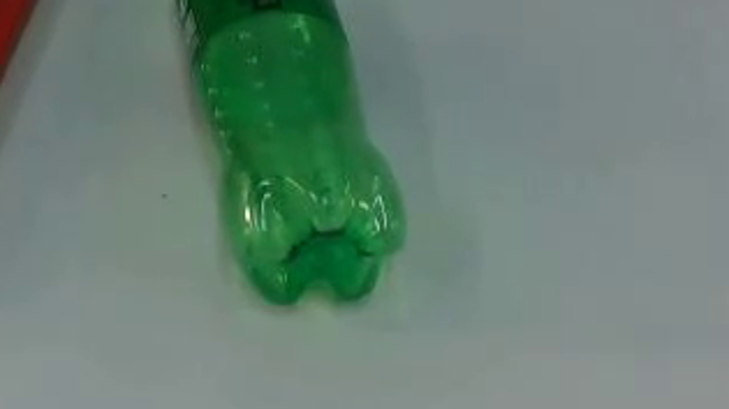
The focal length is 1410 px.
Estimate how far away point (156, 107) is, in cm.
56.3
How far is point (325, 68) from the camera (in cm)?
50.2
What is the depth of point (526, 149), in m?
0.541
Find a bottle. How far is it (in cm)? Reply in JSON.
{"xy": [311, 197], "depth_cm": 46.6}
